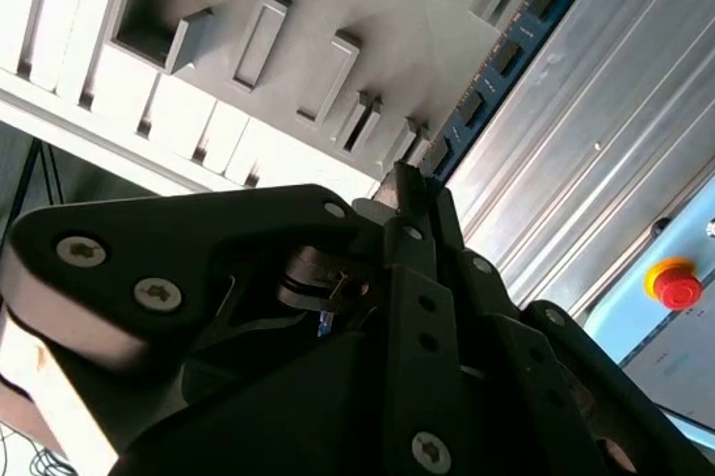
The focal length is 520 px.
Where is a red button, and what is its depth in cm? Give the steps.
Pixel: (678, 289)
Opposite edges: (666, 271), (689, 306)
Apparent span = sqrt((689 - 666)^2 + (306 - 271)^2) = 42 px
Physical span ≈ 2.9 cm
Depth = focal length * physical span / apparent span = 520 * 2.9 / 42 = 35.9 cm
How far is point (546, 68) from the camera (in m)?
0.332
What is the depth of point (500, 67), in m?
0.161
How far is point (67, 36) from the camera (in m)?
0.323
